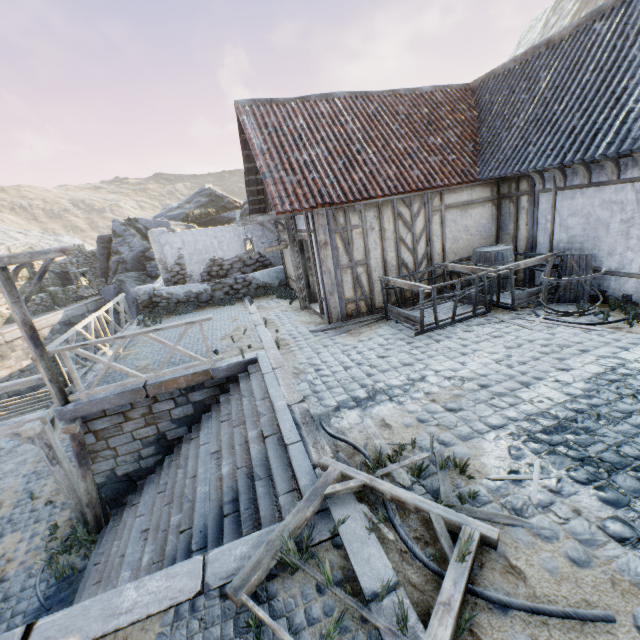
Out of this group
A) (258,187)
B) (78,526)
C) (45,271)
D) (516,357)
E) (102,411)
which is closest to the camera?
(516,357)

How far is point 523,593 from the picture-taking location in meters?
2.31

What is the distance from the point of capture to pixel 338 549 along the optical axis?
286 cm

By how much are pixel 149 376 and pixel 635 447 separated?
759 centimetres

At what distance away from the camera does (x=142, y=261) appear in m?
20.1

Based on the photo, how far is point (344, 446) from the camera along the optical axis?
404 centimetres

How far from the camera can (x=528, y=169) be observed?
6.97 m

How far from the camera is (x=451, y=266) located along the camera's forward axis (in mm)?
7949

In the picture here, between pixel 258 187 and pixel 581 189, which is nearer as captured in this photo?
pixel 581 189

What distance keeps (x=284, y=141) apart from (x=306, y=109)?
5.57 feet

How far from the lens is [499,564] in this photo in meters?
2.51

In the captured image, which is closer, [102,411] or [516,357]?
[516,357]

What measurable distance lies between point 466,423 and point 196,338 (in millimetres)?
7492

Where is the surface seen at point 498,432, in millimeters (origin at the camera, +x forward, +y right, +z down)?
(3844, 2144, 1351)

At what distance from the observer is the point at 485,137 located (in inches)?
350

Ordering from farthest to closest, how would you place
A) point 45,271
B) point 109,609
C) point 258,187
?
point 258,187 → point 45,271 → point 109,609

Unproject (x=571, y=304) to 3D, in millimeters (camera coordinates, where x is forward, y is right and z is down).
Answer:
(7109, 5588, -344)

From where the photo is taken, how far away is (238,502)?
4.38 meters

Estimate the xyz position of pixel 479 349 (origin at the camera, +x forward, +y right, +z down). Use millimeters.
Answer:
(5871, 2926, 541)

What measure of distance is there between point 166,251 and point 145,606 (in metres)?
12.3

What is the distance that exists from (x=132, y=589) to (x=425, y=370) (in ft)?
15.1

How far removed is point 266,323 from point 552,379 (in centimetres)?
650

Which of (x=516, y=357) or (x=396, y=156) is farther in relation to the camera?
(x=396, y=156)
